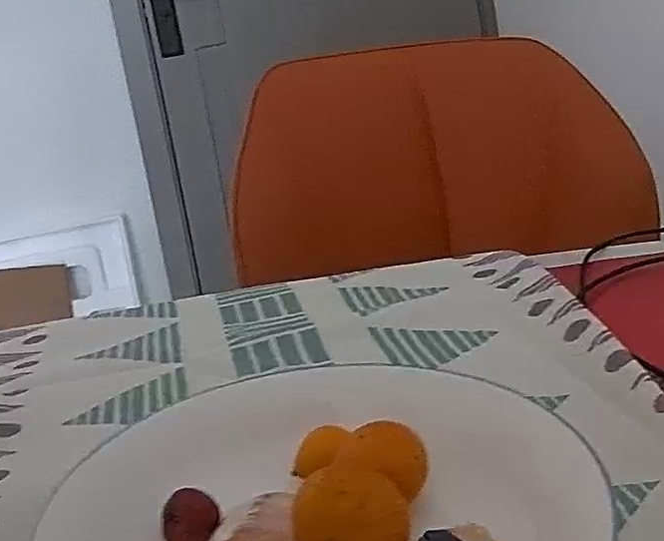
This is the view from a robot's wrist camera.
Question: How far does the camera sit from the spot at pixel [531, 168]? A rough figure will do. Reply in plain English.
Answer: Roughly 32in.

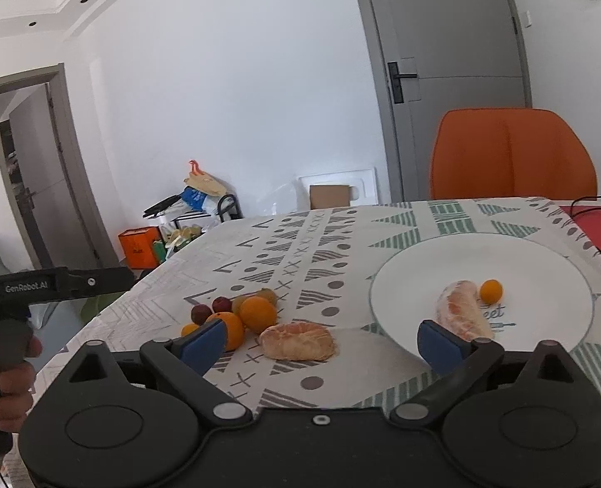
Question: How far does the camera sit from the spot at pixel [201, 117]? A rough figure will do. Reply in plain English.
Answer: Roughly 74in.

